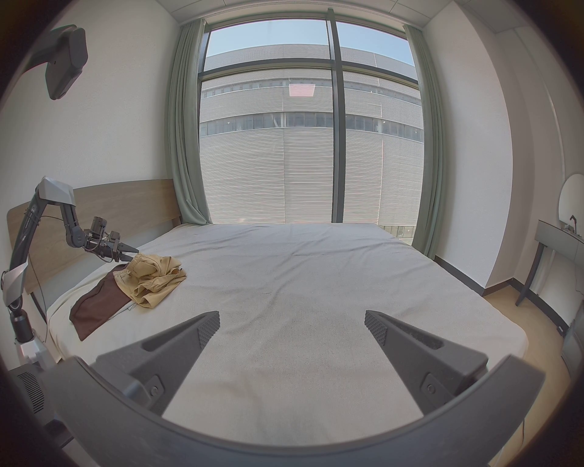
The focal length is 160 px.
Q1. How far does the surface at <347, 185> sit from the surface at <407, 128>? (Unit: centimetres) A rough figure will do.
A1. 93

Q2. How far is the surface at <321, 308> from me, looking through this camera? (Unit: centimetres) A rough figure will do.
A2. 45

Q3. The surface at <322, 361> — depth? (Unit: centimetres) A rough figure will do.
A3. 29

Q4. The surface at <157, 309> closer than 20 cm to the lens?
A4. no

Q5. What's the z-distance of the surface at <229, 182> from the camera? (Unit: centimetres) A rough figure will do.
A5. 146

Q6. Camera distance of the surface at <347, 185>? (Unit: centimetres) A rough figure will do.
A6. 140

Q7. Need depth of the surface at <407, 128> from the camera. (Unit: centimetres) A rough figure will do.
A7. 119

